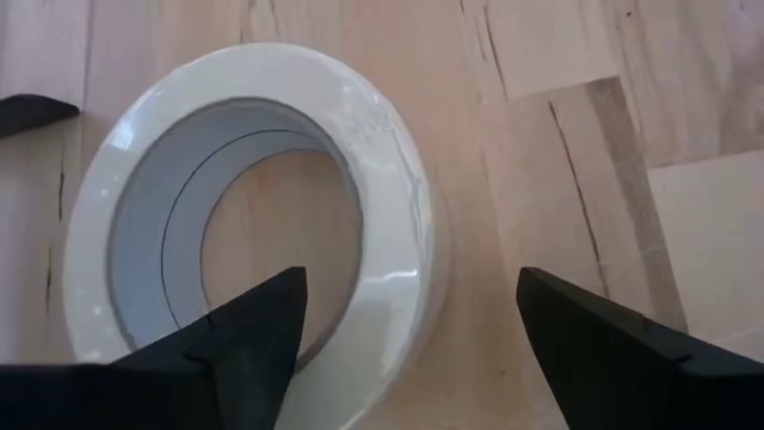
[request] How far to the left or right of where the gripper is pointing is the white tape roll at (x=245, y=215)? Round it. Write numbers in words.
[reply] Six centimetres left.
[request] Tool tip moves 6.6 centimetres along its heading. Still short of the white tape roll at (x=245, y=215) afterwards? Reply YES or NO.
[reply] NO.
